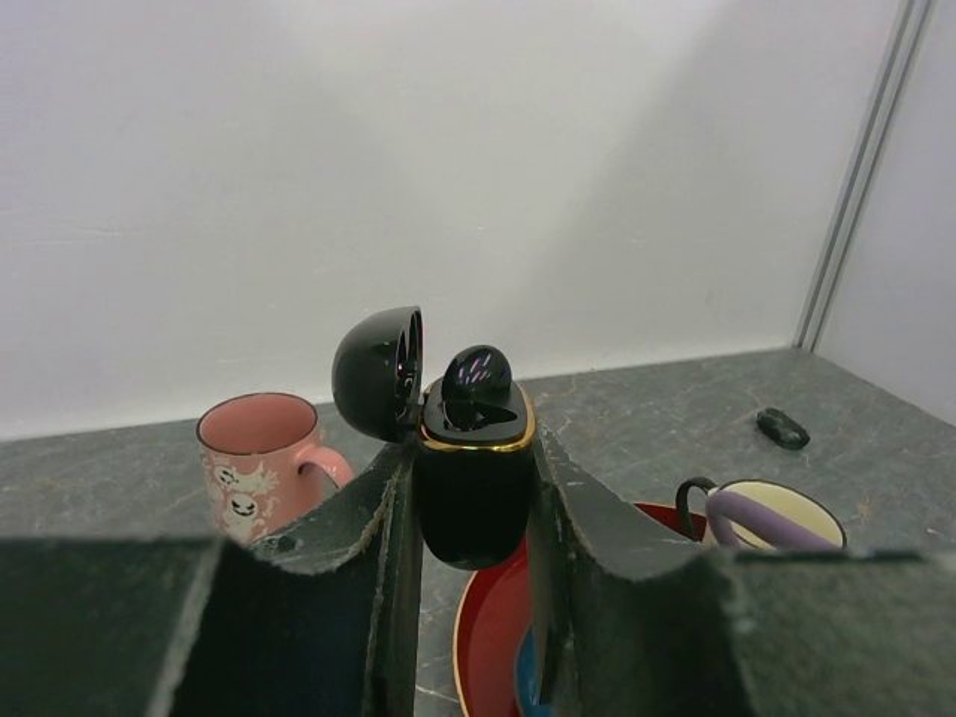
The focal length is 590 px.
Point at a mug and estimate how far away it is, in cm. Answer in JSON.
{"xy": [257, 463], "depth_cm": 40.5}
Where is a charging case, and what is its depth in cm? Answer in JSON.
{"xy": [474, 501], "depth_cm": 11.0}
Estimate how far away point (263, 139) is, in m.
0.59
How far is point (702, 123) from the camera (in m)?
0.75
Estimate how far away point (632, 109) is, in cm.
70.7
